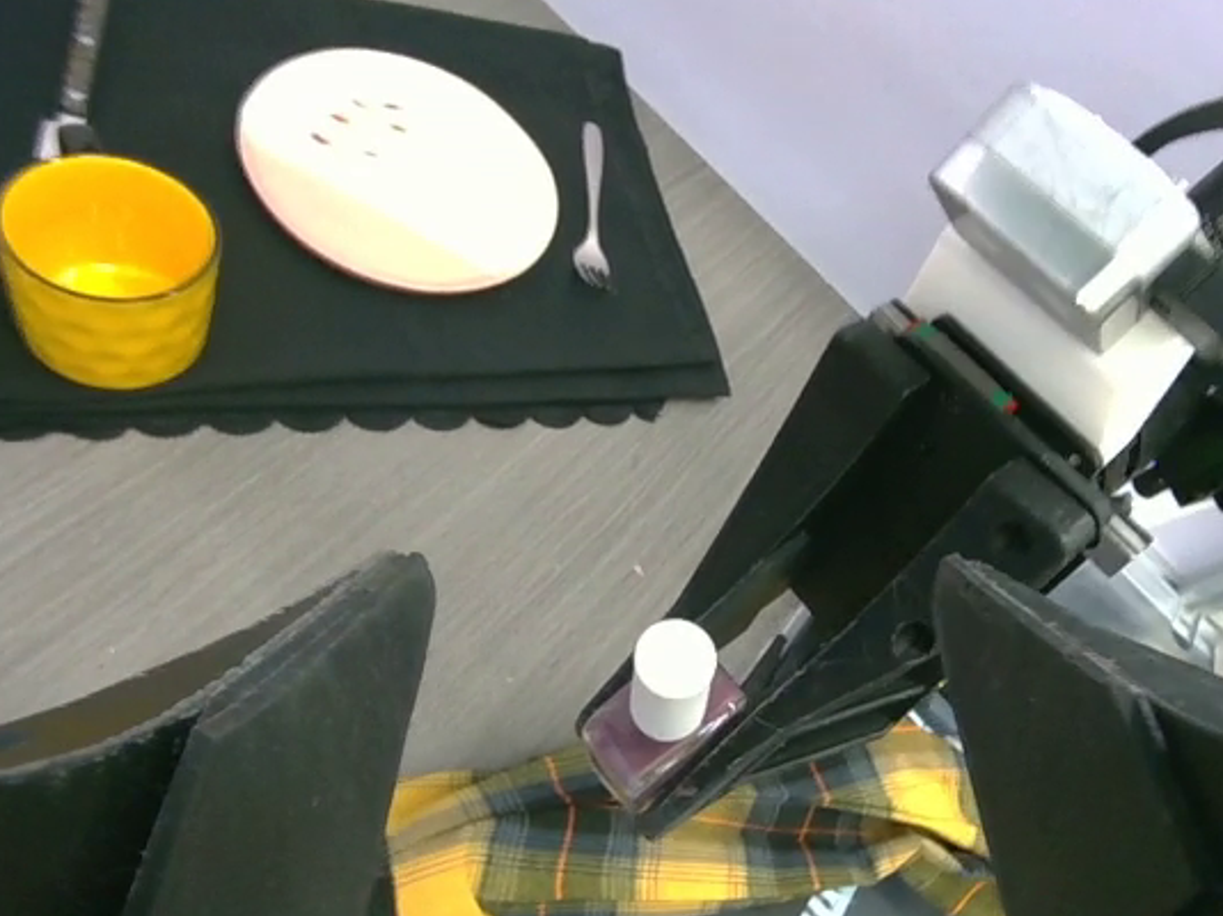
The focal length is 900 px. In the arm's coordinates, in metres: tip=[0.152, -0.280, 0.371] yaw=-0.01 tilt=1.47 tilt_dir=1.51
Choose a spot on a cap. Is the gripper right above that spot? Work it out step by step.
Cap: at (674, 678)
Spot straight below the gripper: (340, 880)
Offset right in the picture ≈ 0.011 m
Offset up in the picture ≈ -0.009 m (as if seen from straight overhead; perspective puts the point's pixel above the landing spot)
Picture right, in the arm's axes = (cos(yaw), sin(yaw)) = (cos(-0.01), sin(-0.01)) = (1.000, -0.010)
Picture up, in the arm's axes = (-sin(yaw), cos(yaw)) = (0.010, 1.000)
Move = offset right × picture right + offset up × picture up = 0.011 × (1.000, -0.010) + (-0.009) × (0.010, 1.000) = (0.011, -0.009) m
Target = tip + move = (0.152, -0.280) + (0.011, -0.009) = (0.163, -0.289) m
Length of the move = √(0.011² + (-0.009)²) = 0.014 m
Lined up (within 0.02 m)? 0.014 < 0.02, so yes
